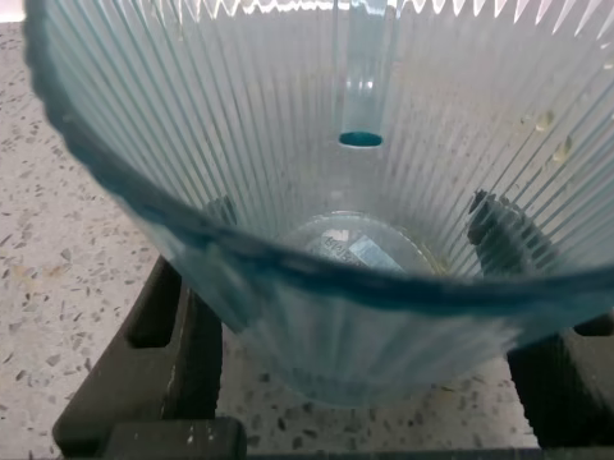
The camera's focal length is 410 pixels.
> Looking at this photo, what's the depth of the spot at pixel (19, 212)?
Maybe 165 mm.
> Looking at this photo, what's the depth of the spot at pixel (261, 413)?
Maybe 123 mm.
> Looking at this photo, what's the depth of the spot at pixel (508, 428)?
Maybe 119 mm.
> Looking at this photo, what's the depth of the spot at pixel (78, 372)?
Maybe 132 mm.
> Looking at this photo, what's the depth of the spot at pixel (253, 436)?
Maybe 120 mm.
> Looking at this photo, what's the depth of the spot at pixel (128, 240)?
Maybe 156 mm.
